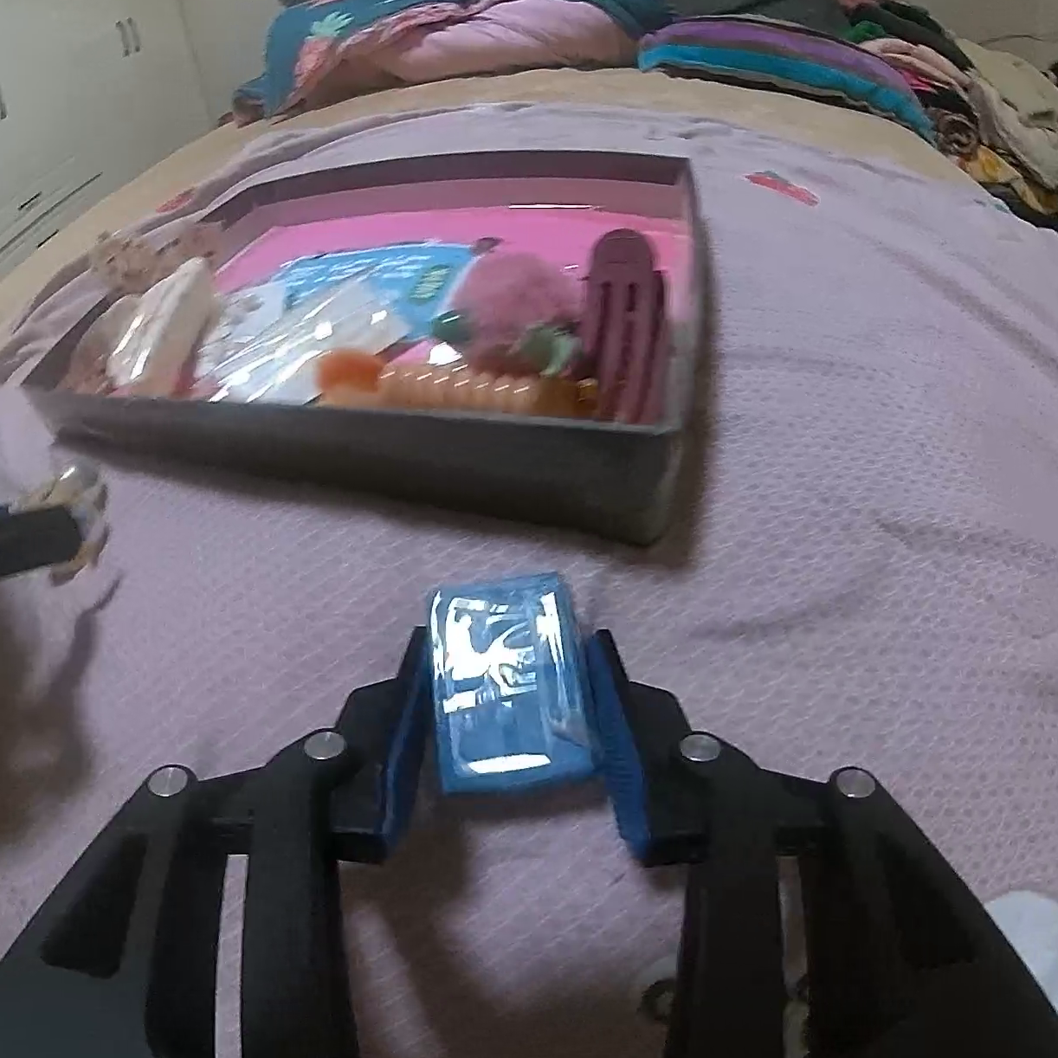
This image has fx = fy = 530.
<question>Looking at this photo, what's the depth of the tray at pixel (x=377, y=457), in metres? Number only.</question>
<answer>0.136</answer>
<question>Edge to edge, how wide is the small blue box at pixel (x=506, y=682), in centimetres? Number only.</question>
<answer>3.0</answer>
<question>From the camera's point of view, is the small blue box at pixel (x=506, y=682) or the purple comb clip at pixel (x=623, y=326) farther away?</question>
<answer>purple comb clip</answer>
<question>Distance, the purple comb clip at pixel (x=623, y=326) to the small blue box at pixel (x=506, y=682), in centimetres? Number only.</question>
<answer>12.1</answer>
